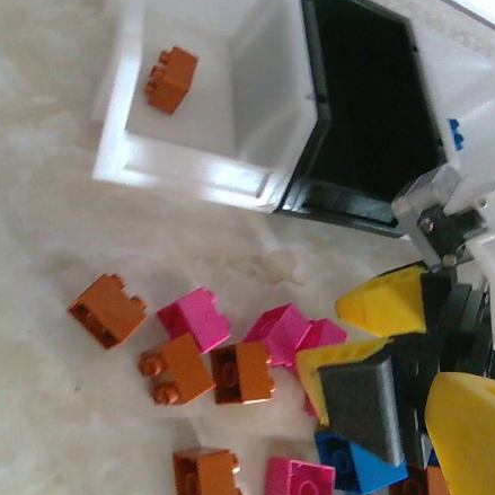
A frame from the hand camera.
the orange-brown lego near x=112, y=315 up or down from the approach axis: down
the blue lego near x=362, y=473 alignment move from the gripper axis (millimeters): 89 to the right, 162 down
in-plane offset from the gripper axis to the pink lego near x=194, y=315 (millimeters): 7 to the left, 74 down
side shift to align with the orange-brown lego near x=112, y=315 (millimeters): 47 to the left
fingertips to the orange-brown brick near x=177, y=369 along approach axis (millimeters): 101
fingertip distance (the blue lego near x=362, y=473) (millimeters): 209
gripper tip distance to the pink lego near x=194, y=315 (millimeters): 146
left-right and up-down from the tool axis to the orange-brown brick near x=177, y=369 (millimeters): 15 to the left, 89 down
